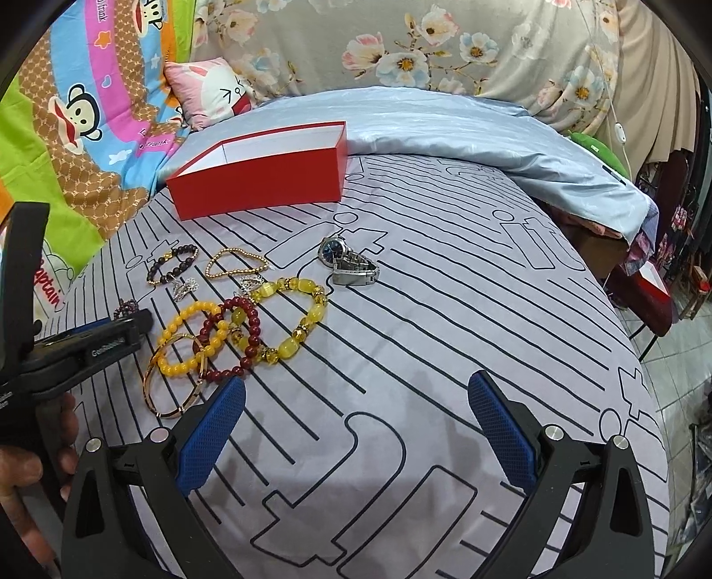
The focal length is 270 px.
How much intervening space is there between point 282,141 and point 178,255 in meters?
0.270

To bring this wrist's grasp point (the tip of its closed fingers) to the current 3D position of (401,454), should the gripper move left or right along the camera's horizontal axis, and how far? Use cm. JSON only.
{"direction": "right", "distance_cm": 2.1}

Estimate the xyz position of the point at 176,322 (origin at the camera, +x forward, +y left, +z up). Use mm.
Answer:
(182, 142, -18)

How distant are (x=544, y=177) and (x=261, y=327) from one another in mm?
520

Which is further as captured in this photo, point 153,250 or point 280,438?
point 153,250

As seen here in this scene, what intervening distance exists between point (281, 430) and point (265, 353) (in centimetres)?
4.9

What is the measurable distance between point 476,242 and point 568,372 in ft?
0.471

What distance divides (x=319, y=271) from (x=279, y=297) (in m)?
0.039

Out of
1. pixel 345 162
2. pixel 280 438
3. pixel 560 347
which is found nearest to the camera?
pixel 280 438

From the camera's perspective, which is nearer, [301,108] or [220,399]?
[220,399]

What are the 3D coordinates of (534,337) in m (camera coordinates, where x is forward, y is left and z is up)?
(0.161, -0.121, -0.026)

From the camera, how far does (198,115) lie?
0.701 meters

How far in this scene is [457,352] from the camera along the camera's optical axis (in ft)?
0.522

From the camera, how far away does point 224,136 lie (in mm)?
535

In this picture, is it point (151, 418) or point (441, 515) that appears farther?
point (151, 418)

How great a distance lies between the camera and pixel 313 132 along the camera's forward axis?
38.8 cm

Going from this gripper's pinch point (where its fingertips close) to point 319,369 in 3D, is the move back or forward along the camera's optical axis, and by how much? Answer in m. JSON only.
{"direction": "forward", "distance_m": 0.030}

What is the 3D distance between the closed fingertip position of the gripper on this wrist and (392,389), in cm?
2.9

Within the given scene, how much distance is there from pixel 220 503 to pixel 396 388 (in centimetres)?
11.8

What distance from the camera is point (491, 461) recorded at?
11.2 centimetres

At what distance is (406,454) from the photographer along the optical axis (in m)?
0.121

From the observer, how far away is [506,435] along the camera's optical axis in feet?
0.240

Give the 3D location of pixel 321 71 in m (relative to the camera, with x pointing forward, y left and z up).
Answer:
(0.855, 0.151, 0.957)

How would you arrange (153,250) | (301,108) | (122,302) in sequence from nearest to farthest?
(122,302), (153,250), (301,108)

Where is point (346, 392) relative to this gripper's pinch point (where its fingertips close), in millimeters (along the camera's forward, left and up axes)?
(19, 8, -15)

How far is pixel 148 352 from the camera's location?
168 mm

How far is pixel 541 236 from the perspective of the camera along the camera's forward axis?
0.788 ft
